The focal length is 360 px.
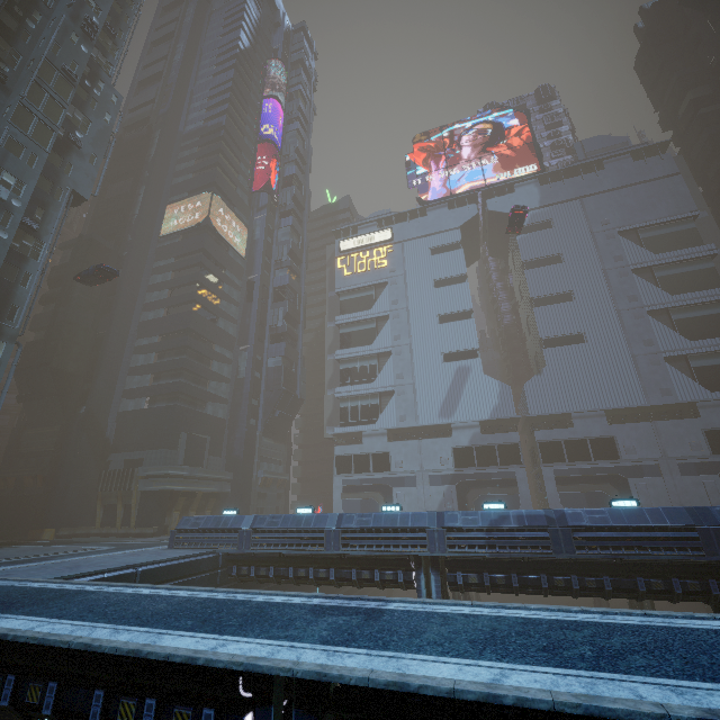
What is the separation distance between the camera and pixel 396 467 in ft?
152

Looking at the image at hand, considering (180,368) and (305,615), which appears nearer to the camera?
(305,615)

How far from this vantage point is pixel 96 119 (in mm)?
36312

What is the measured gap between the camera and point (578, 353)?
145 feet

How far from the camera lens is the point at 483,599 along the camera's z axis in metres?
58.6

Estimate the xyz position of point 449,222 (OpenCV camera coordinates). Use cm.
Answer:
(1421, -2189, 5719)

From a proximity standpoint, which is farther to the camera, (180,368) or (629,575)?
(180,368)

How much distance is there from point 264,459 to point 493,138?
6247 cm

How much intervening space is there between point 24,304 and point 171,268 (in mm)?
22392

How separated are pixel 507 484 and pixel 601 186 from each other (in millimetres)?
43390

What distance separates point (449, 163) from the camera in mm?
61125

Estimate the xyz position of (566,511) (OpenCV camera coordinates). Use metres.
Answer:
(10.45, 7.66, 18.22)

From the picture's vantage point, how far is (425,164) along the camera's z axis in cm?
6278

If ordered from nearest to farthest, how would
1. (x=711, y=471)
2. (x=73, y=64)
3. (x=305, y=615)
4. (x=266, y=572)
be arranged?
1. (x=305, y=615)
2. (x=266, y=572)
3. (x=73, y=64)
4. (x=711, y=471)

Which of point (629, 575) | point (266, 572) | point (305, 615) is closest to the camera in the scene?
point (305, 615)

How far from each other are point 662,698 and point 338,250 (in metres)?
63.1

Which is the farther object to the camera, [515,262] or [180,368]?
[515,262]

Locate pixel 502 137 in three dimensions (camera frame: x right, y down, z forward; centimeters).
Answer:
(2347, -3665, 5938)

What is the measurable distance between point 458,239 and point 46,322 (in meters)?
55.8

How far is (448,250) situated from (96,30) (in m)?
47.3

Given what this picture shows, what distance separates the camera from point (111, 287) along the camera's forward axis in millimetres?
46875

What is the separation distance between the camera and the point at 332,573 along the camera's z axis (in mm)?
20719

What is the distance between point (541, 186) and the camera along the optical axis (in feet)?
177
